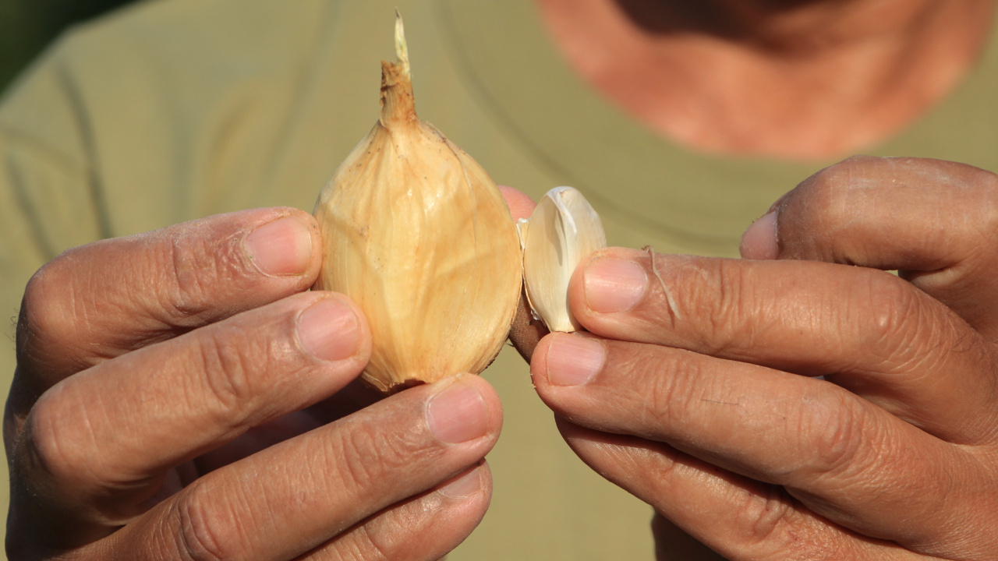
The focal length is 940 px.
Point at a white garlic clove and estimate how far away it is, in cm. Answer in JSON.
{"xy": [557, 252], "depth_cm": 19.9}
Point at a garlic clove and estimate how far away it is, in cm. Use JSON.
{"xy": [419, 245], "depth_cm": 18.9}
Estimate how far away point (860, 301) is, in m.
0.186
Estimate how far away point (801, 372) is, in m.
0.195
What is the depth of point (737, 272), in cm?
18.8
